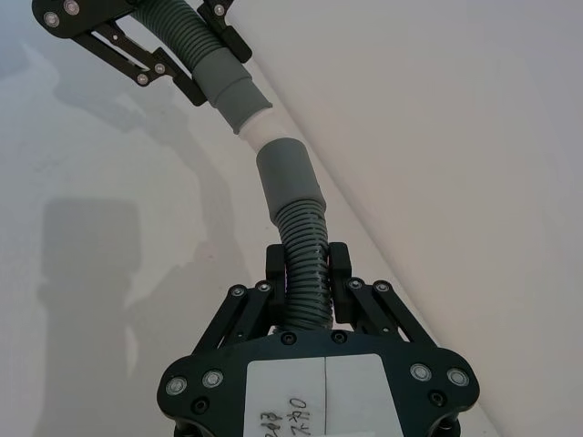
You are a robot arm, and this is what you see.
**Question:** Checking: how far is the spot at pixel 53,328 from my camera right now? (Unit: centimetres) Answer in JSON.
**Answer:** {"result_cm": 16.4}

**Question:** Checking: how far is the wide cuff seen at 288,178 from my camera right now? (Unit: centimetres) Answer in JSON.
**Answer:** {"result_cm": 16.6}

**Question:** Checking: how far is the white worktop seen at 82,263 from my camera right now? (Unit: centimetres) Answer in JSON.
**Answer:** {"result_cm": 18.3}

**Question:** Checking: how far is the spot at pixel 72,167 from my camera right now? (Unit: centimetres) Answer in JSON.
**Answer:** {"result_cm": 20.3}

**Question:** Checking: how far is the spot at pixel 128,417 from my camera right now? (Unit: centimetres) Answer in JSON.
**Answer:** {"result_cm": 16.6}

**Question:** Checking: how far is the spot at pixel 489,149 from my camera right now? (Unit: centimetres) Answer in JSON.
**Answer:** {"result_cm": 34.8}

